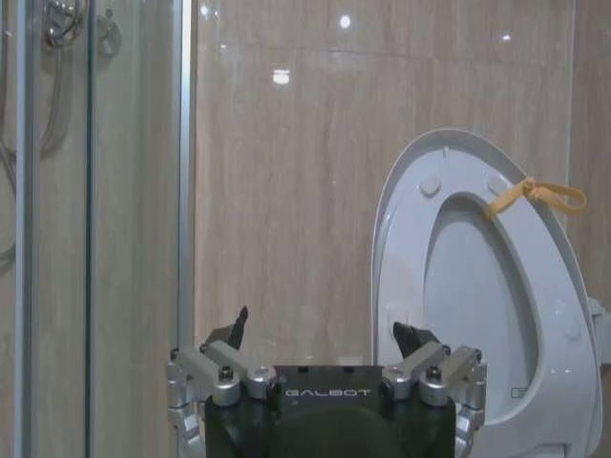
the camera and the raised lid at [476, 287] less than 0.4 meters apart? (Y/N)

N

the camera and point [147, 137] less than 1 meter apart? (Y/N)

Y

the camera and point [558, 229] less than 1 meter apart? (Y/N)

Y

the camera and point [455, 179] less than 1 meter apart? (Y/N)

Y

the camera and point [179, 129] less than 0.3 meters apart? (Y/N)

N

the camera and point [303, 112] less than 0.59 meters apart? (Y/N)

N

